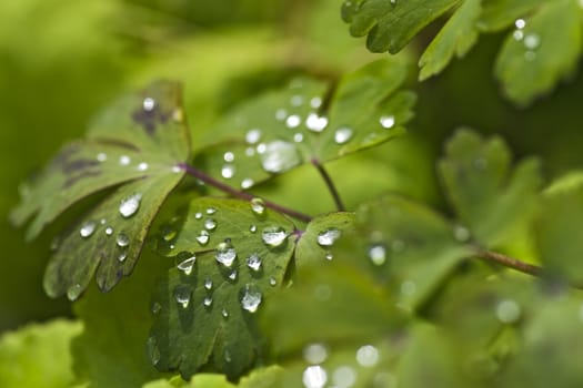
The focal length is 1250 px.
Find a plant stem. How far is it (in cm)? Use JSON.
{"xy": [241, 193], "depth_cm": 16.9}
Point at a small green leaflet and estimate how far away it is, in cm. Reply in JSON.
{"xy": [102, 165], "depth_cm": 17.8}
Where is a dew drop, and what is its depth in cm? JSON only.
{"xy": [280, 156], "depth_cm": 17.6}
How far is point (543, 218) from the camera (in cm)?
13.3
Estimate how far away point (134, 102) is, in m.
0.19
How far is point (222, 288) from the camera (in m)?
0.15
